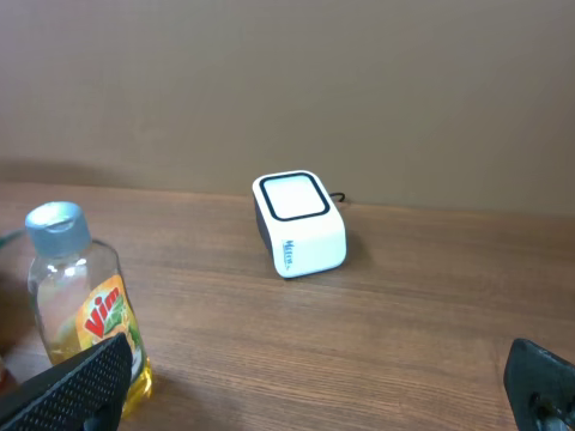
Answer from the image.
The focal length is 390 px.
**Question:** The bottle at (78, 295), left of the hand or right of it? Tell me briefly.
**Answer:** The side of the gripper that the bottle at (78, 295) is on is the left.

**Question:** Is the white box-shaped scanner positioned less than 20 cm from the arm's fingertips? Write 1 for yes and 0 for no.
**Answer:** 0

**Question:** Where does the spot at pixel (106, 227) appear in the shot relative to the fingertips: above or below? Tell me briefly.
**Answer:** The spot at pixel (106, 227) appears above the fingertips in the shot.

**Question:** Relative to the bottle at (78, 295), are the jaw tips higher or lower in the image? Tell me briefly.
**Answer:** In the image, the jaw tips appear lower than the bottle at (78, 295).

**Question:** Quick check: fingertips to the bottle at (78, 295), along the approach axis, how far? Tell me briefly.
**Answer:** Looking down the gripper's axis, the fingertips are behind the bottle at (78, 295) by 12.8 cm.

